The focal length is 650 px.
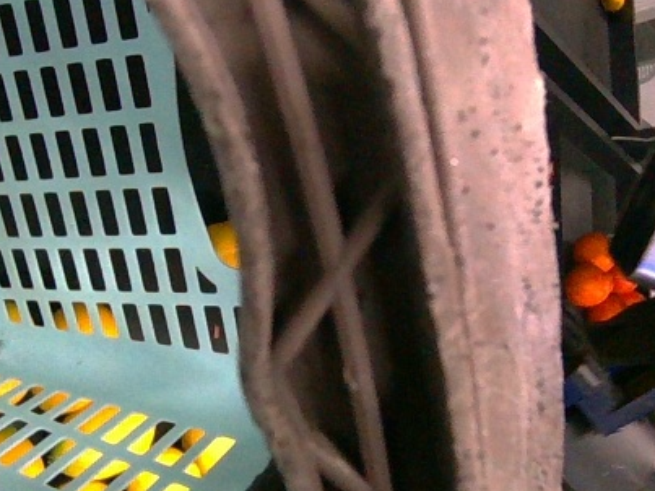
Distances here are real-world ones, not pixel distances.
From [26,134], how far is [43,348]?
11.4 centimetres

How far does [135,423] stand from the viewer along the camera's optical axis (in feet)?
0.942

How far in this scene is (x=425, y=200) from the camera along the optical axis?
0.239 feet

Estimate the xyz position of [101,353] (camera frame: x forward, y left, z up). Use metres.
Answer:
(0.326, 0.114, -0.055)

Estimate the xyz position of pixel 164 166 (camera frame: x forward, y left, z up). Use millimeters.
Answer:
(280, 70, 34)

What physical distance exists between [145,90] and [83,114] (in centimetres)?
3.3

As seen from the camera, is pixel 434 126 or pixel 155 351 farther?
pixel 155 351

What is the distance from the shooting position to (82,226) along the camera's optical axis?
0.305 m

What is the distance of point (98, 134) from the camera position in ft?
0.936

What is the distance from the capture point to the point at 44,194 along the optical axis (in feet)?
1.006

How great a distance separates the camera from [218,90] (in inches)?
2.80

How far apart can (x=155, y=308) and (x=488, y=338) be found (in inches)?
10.02

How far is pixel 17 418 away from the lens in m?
0.297

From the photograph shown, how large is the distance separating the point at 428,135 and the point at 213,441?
0.226 m

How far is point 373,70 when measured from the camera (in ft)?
0.236

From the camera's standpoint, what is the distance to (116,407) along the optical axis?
29.9cm

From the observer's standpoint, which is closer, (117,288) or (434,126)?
(434,126)

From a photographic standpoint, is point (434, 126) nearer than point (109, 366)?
Yes

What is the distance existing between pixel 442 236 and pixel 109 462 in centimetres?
23.5

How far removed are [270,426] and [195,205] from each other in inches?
8.53

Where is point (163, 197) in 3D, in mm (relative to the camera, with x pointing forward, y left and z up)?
(286, 72, 21)
